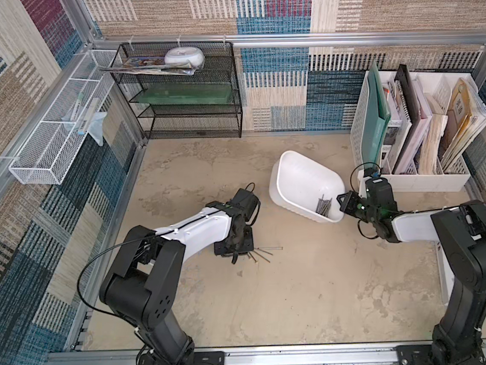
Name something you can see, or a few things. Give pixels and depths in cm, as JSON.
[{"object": "white round device on shelf", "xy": [191, 56], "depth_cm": 90.4}, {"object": "black wire mesh shelf", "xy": [174, 90], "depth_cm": 108.9}, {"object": "steel nail", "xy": [281, 278], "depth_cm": 89.4}, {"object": "magazines on black shelf", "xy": [185, 62], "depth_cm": 80.7}, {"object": "white desktop file organizer", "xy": [412, 132], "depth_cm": 86.9}, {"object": "black binder in organizer", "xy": [402, 78], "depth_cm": 94.3}]
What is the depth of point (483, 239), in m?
0.54
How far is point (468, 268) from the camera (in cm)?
51.0
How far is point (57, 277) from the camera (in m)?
0.81
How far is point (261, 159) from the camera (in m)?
1.15
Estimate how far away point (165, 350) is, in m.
0.59
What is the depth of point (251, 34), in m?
0.96
